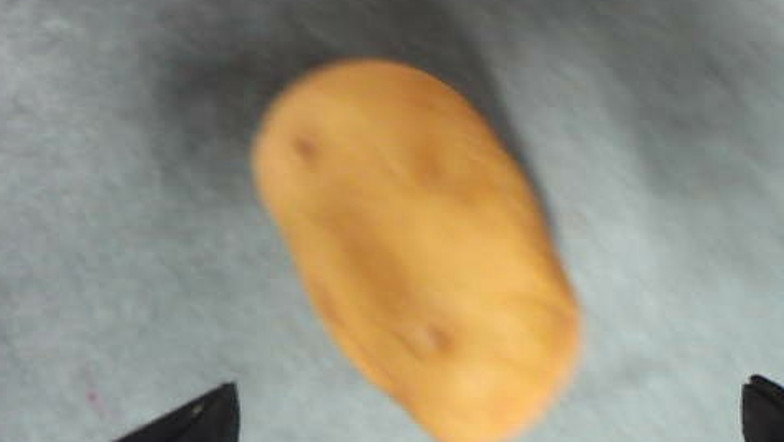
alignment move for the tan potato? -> Left by 1.7cm and up by 2.5cm.
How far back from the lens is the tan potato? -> 15.3cm.
